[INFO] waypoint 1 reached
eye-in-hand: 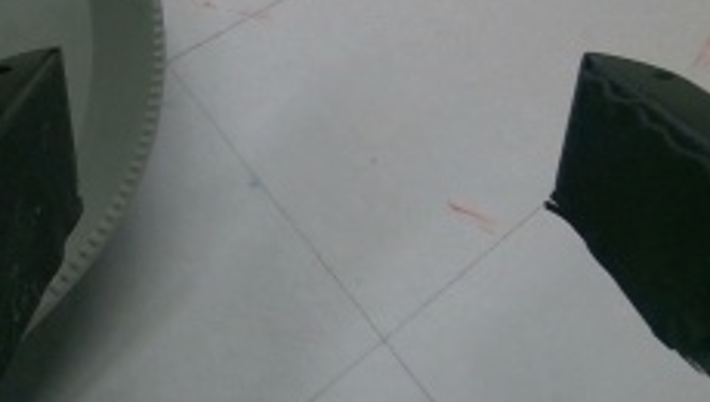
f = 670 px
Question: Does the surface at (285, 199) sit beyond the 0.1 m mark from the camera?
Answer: Yep

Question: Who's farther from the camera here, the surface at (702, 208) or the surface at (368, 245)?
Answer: The surface at (368, 245)

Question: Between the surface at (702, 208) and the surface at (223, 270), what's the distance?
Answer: Roughly 0.104 m

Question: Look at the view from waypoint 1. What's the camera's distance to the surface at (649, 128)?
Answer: Roughly 0.091 m

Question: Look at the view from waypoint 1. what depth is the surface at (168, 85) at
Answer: Roughly 0.172 m

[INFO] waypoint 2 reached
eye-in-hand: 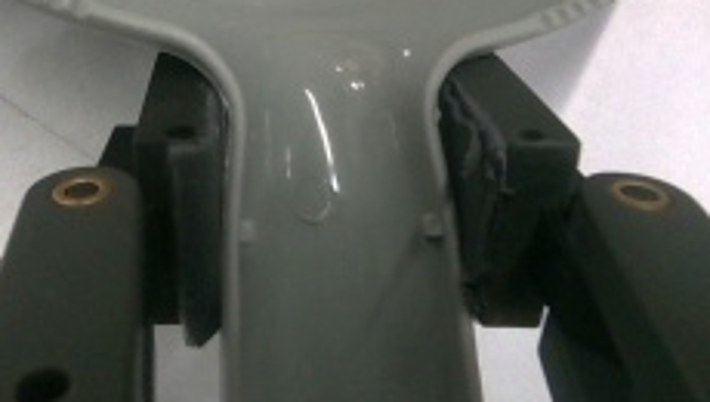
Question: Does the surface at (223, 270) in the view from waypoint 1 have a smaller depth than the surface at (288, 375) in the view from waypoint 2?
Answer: Nope

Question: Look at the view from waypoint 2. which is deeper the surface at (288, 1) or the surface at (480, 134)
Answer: The surface at (288, 1)

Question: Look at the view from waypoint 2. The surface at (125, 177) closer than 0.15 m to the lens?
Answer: Yep

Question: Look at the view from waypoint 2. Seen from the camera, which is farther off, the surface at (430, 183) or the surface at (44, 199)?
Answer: The surface at (430, 183)

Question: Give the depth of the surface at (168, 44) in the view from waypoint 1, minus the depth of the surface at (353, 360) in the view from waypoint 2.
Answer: 0.093 m

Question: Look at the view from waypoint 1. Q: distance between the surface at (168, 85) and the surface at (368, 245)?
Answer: Roughly 0.067 m

